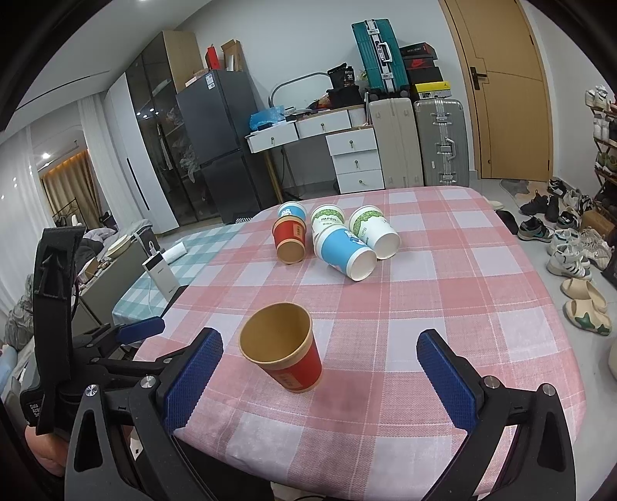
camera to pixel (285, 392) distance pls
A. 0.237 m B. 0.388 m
A
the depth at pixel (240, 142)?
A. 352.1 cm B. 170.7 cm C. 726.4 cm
B
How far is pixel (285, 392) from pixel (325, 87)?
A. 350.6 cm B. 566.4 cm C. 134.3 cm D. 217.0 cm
D
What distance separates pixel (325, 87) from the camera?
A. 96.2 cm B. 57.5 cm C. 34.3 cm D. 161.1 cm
D
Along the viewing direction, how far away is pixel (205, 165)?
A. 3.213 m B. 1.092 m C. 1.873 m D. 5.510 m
C
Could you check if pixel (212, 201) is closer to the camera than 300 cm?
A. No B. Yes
B
